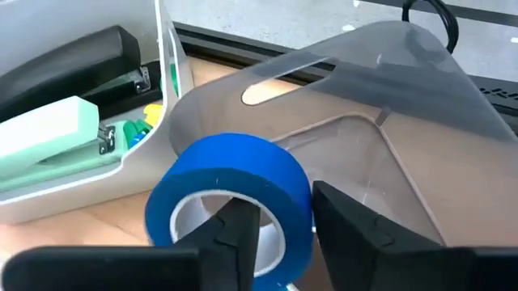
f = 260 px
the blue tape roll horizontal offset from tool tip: 1.9 centimeters left.
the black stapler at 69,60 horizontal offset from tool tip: 14.6 centimeters left.
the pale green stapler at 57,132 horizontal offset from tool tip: 14.2 centimeters left.
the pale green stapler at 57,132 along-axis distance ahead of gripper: 6.5 centimeters.
